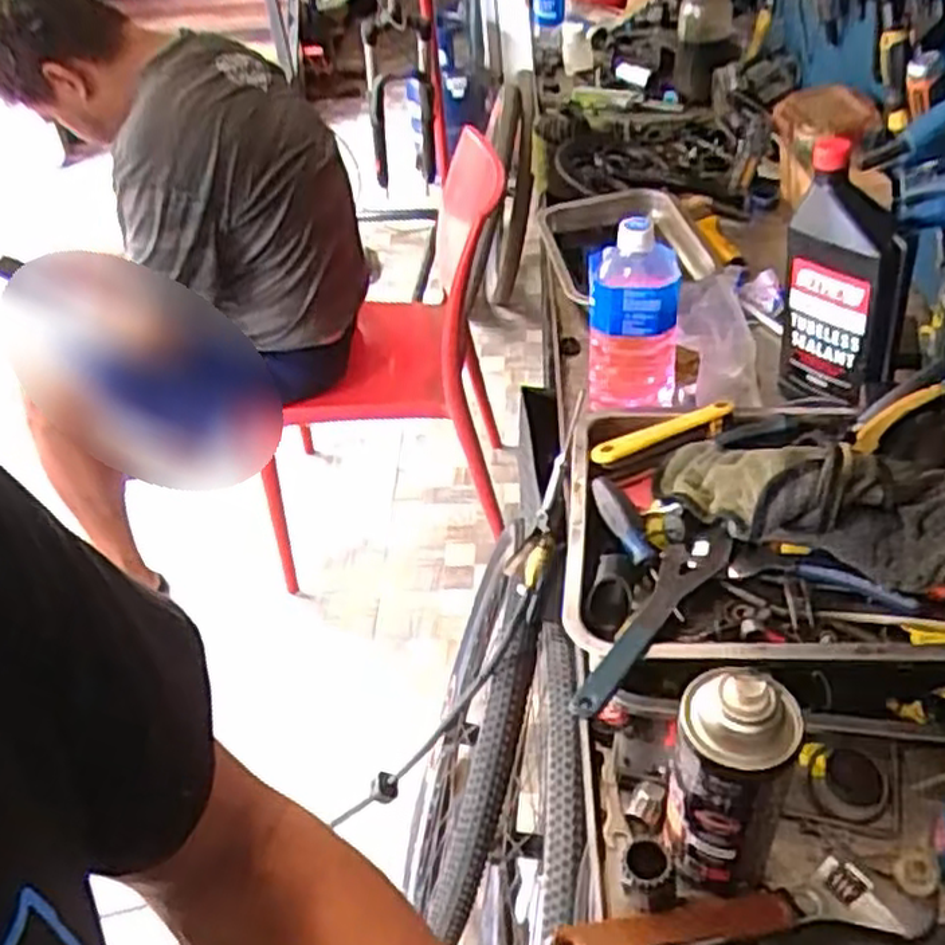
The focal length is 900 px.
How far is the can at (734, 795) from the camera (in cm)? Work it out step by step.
Opposite edges: (754, 671), (699, 889)
Real size ~ 13.1 cm
Size in the image = sqrt((754 - 699)**2 + (889 - 671)**2) = 225 px
Distance = focal length * real size / size in the image = 900 * 13.1 / 225 = 52.4 cm
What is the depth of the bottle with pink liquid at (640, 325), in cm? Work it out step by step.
Opposite edges: (636, 216), (633, 410)
Real size ~ 17.9 cm
Size in the image = sqrt((636 - 633)**2 + (410 - 216)**2) = 194 px
Distance = focal length * real size / size in the image = 900 * 17.9 / 194 = 83.0 cm
